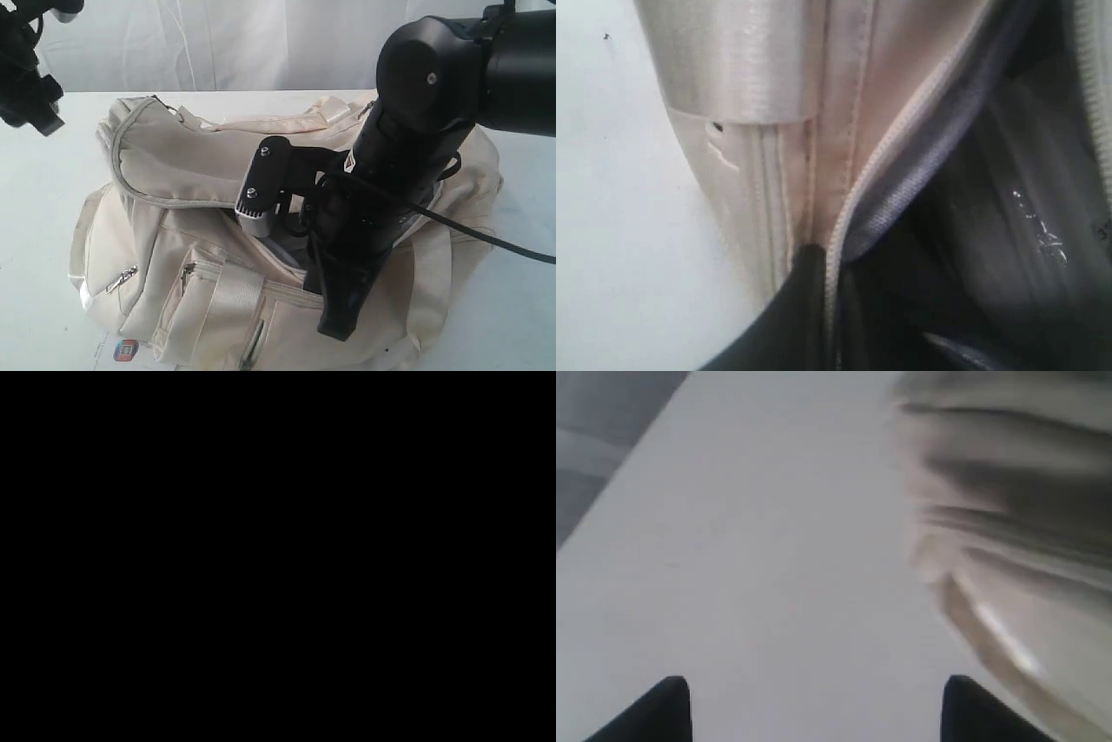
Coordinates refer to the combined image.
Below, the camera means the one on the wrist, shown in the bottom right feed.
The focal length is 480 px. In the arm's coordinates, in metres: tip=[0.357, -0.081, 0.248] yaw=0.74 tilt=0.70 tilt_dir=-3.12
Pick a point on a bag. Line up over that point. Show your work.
Bag: at (1015, 517)
Spot straight below the gripper: (1002, 654)
Gap right in the picture ≈ 0.017 m
Gap up in the picture ≈ 0.083 m
Picture right, in the arm's axes = (cos(yaw), sin(yaw)) = (cos(0.74), sin(0.74)) = (0.738, 0.674)
Picture up, in the arm's axes = (-sin(yaw), cos(yaw)) = (-0.674, 0.738)
Move = gap right × picture right + gap up × picture up = 0.017 × (0.738, 0.674) + 0.083 × (-0.674, 0.738) = (-0.043, 0.073) m
New position = tip + move = (0.357, -0.081) + (-0.043, 0.073) = (0.314, -0.008) m
Length of the move = √((-0.043)² + 0.073²) = 0.085 m
Already lined up (within 0.02 m)? 0.085 ≥ 0.02, so no
